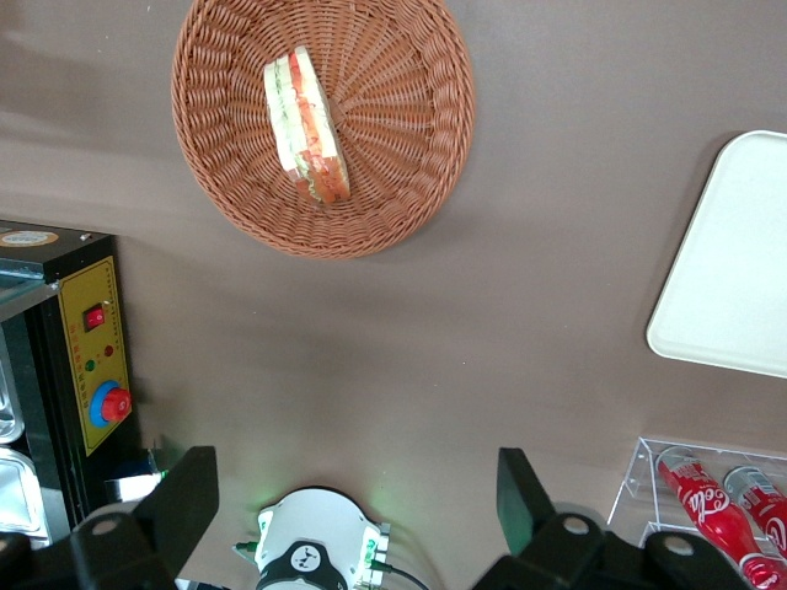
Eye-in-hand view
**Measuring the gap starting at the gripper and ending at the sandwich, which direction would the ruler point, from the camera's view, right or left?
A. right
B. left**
B.

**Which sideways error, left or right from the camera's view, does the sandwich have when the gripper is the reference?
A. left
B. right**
A.

